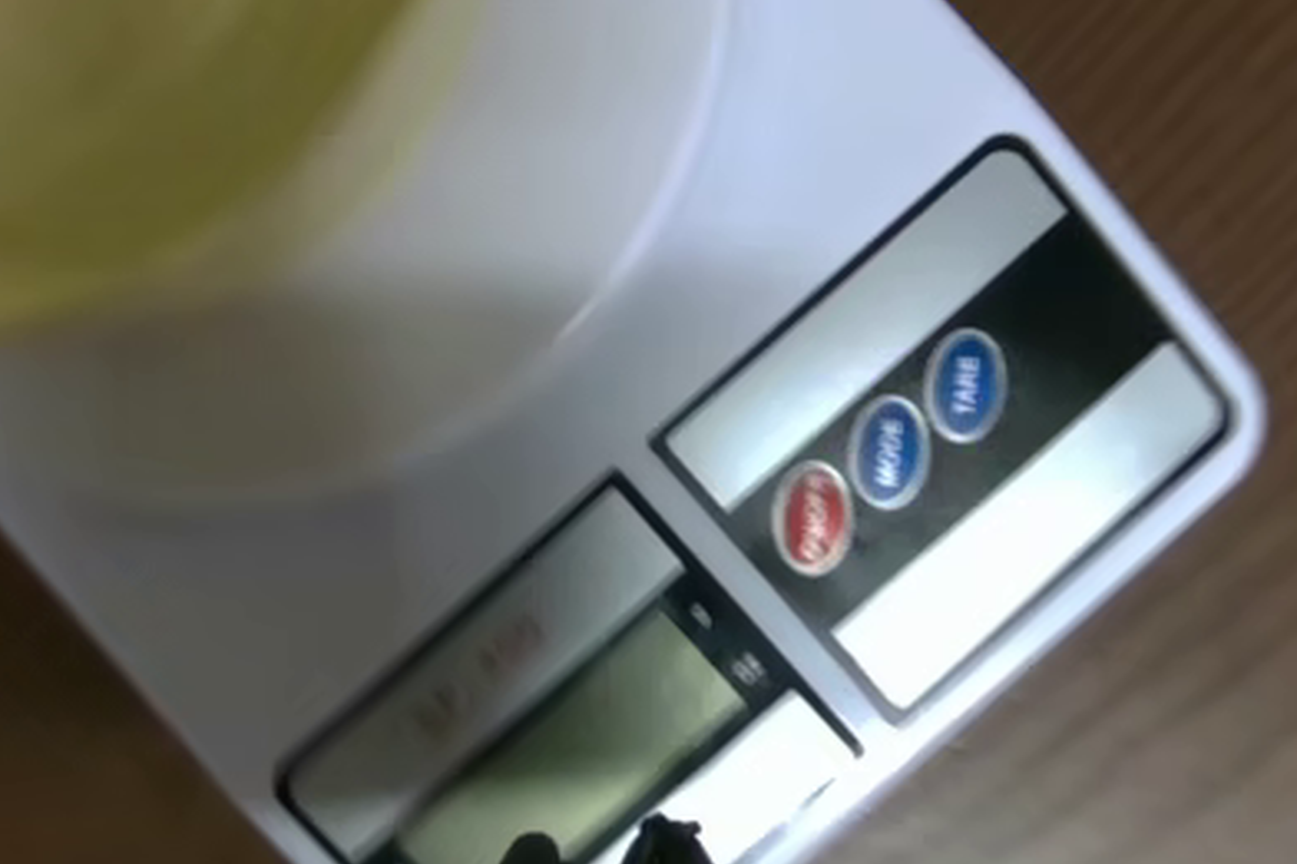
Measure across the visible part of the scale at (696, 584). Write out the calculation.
Actual size: about 15.0 cm
Edges: (186, 739), (986, 50)
Apparent size = sqrt((986 - 186)^2 + (739 - 50)^2) = 1056 px
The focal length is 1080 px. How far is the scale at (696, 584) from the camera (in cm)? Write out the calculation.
Distance from the camera = focal length * actual size / apparent size = 1080 * 15.0 / 1056 = 15.3 cm
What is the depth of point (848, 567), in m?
0.154
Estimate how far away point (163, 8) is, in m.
0.134
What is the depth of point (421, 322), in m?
0.141
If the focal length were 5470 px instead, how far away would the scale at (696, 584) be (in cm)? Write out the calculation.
Distance from the camera = focal length * actual size / apparent size = 5470 * 15.0 / 1056 = 77.7 cm
